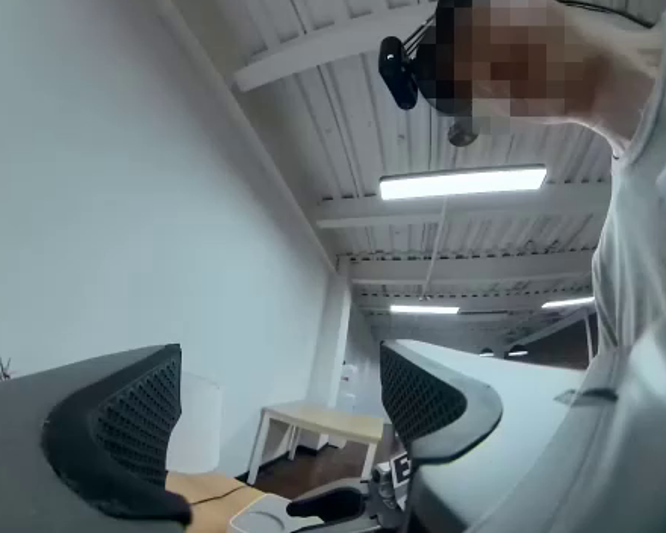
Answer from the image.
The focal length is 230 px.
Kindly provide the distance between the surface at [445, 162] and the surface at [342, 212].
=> ~113 centimetres
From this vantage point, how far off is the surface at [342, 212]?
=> ~245 centimetres
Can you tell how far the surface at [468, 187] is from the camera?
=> ~143 centimetres
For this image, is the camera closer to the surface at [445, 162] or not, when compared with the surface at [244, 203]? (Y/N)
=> N
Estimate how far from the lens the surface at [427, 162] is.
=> ~196 centimetres
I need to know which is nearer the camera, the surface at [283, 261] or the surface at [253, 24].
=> the surface at [253, 24]
